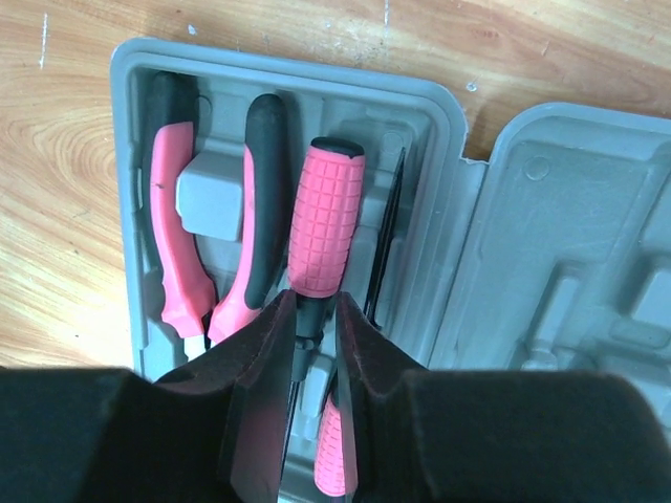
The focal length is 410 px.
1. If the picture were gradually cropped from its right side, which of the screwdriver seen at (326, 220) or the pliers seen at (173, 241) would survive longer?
The pliers.
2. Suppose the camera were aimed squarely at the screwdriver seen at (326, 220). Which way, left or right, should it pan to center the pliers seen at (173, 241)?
Left.
